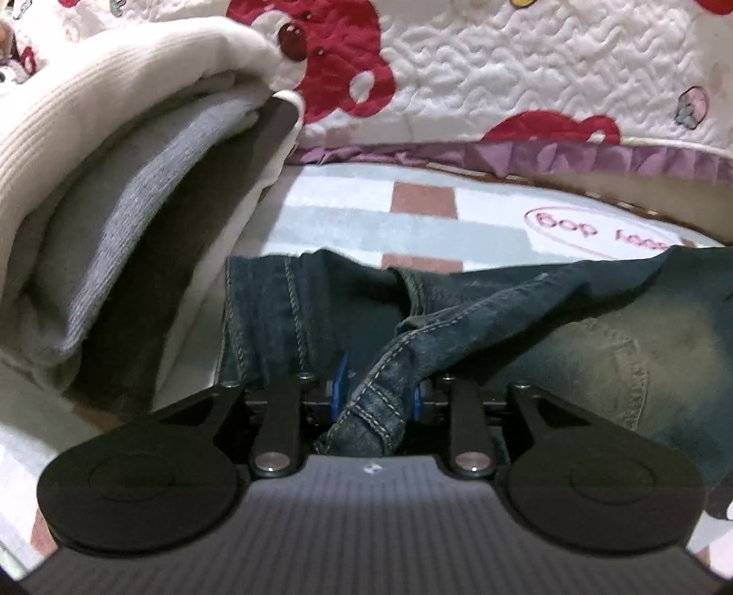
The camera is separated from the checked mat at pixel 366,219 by 0.300 meters.
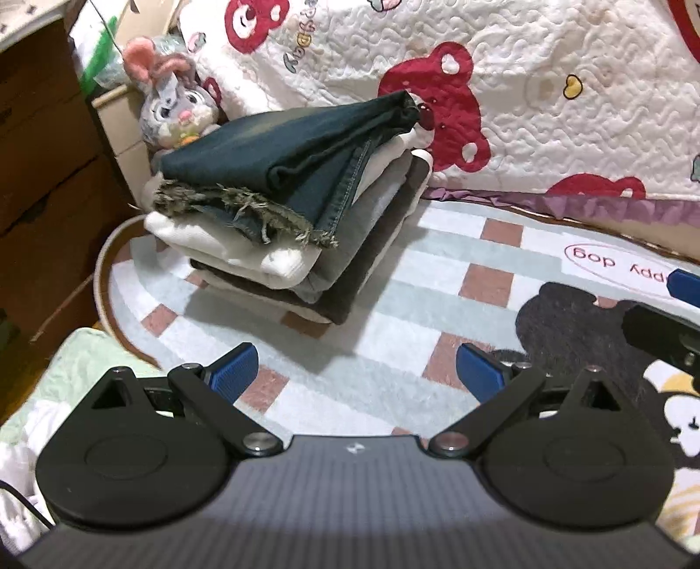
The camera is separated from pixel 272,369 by 0.390 meters.
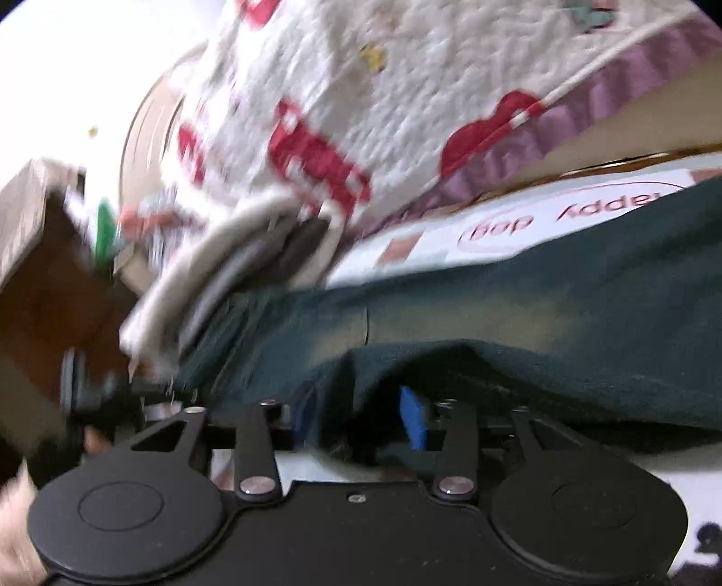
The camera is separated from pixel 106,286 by 0.755 meters.
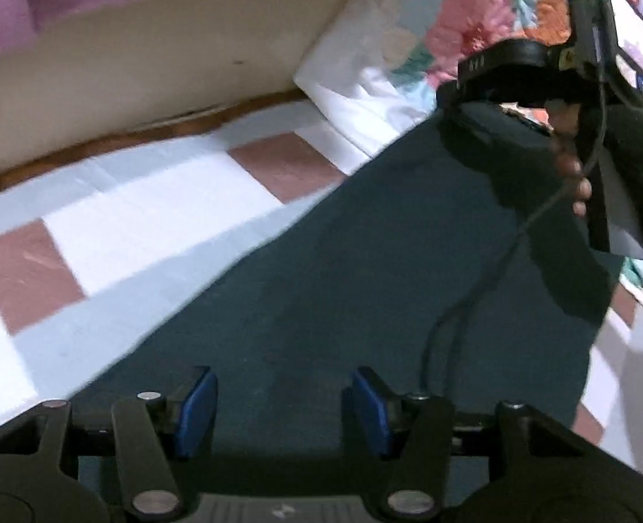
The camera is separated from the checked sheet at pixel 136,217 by 0.224 meters.
